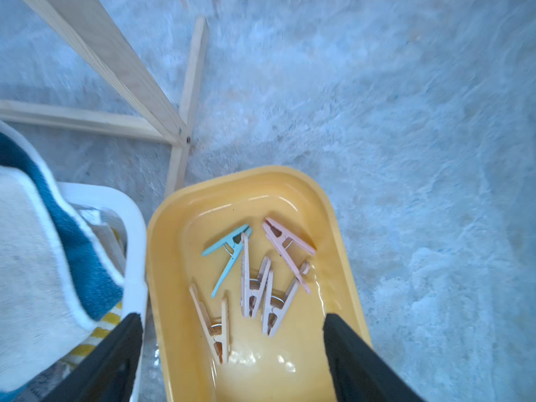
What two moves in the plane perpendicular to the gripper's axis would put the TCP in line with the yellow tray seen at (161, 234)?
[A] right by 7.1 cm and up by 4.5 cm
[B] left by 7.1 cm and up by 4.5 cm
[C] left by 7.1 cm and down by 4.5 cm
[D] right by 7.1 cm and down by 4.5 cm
C
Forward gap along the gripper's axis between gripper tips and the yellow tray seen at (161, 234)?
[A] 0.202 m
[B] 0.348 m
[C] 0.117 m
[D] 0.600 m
C
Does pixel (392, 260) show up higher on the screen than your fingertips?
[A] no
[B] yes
B
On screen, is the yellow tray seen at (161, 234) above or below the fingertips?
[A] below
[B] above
B
